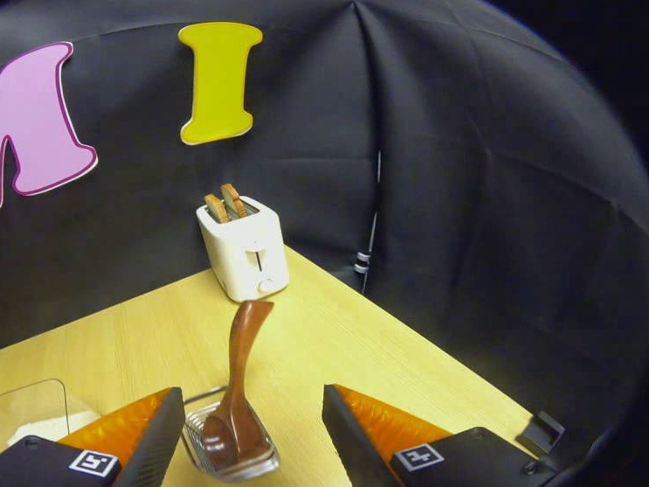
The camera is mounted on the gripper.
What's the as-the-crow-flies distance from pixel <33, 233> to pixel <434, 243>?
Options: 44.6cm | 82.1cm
82.1cm
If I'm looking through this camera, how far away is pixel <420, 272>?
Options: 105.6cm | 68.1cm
68.1cm
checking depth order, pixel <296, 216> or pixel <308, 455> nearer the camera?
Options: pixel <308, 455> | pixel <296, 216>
pixel <308, 455>
